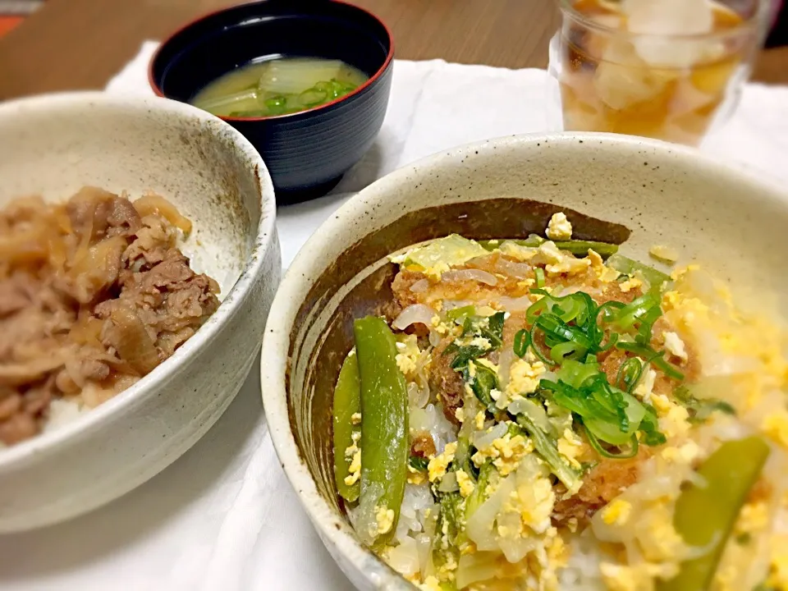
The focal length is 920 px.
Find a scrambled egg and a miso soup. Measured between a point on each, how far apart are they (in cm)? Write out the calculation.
Scrambled egg: pixel (533, 503), depth ≈ 23.9 cm
Miso soup: pixel (278, 87), depth ≈ 41.2 cm
Gap in the image plane ≈ 17.2 cm
Depth gap = 41.2 - 23.9 = 17.3 cm
Total distance = √(gap in the image plane² + depth gap²) = √(17.2² + 17.3²) = 24.4 cm
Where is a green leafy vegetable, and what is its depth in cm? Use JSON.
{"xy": [551, 454], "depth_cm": 24.4}
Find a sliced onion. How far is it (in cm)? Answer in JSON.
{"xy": [488, 516], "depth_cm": 24.2}
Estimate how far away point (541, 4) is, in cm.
51.7
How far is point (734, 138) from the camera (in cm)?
39.6
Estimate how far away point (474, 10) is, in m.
0.525
